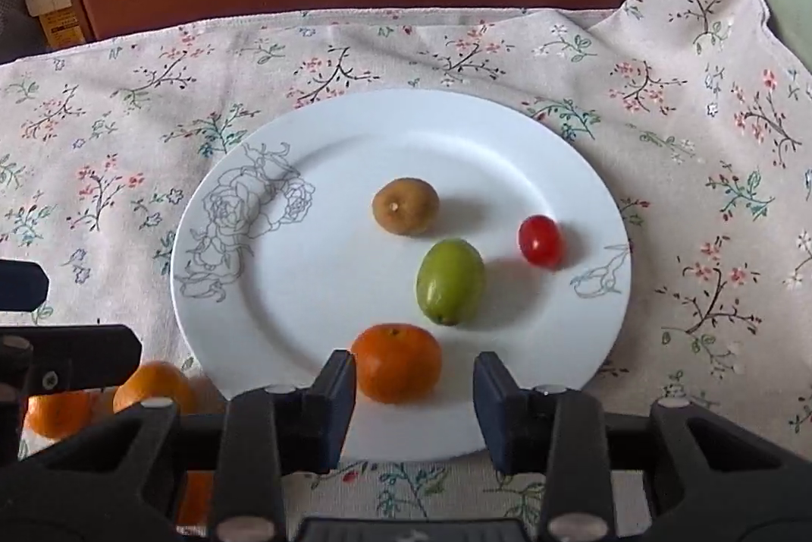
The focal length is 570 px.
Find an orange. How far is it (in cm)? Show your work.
Pixel: (399, 360)
Endpoints: (391, 323), (405, 401)
Apparent size = √((405 − 391)² + (401 − 323)²) = 79 px
Actual size ≈ 2.8 cm
Distance = focal length × actual size ÷ apparent size = 570 × 2.8 ÷ 79 = 20.2 cm
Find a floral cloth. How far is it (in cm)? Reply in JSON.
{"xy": [799, 298], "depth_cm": 23.1}
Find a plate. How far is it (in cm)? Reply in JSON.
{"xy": [281, 264], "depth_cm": 25.1}
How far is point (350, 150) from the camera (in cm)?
29.6
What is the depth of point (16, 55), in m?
0.499
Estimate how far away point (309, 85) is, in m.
0.338
